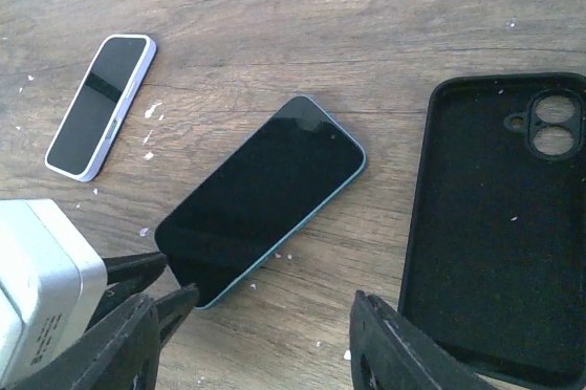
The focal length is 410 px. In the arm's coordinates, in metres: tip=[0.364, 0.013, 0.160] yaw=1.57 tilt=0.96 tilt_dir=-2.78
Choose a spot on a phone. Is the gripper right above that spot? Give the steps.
Phone: at (300, 158)
Where the gripper would land: (380, 343)
Gap right in the picture ≈ -0.036 m
Gap up in the picture ≈ 0.112 m
Picture right, in the arm's axes = (cos(yaw), sin(yaw)) = (cos(1.57), sin(1.57)) = (0.001, 1.000)
Picture up, in the arm's axes = (-sin(yaw), cos(yaw)) = (-1.000, 0.001)
Move = gap right × picture right + gap up × picture up = -0.036 × (0.001, 1.000) + 0.112 × (-1.000, 0.001) = (-0.112, -0.036) m
Goal = tip + move = (0.364, 0.013) + (-0.112, -0.036) = (0.252, -0.023) m
Distance to move = √((-0.112)² + (-0.036)²) = 0.118 m
Lined up (within 0.02 m)? 0.118 ≥ 0.02, so no
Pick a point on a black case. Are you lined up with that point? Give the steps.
Black case: at (494, 279)
Where the gripper would land: (380, 343)
Gap right in the picture ≈ 0.057 m
Gap up in the picture ≈ 0.027 m
Picture right, in the arm's axes = (cos(yaw), sin(yaw)) = (cos(1.57), sin(1.57)) = (0.001, 1.000)
Picture up, in the arm's axes = (-sin(yaw), cos(yaw)) = (-1.000, 0.001)
Move = gap right × picture right + gap up × picture up = 0.057 × (0.001, 1.000) + 0.027 × (-1.000, 0.001) = (-0.027, 0.057) m
Goal = tip + move = (0.364, 0.013) + (-0.027, 0.057) = (0.337, 0.070) m
Distance to move = √((-0.027)² + 0.057²) = 0.063 m
Lined up (within 0.02 m)? 0.063 ≥ 0.02, so no
